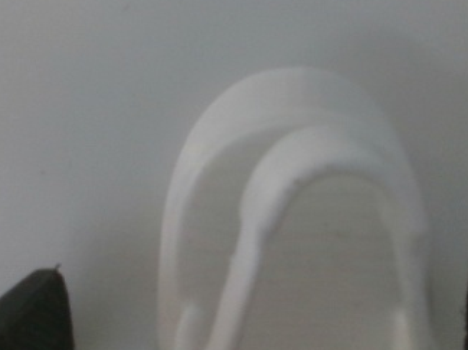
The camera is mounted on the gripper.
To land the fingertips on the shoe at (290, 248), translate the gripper 4 mm right, 1 mm up and 18 mm forward.
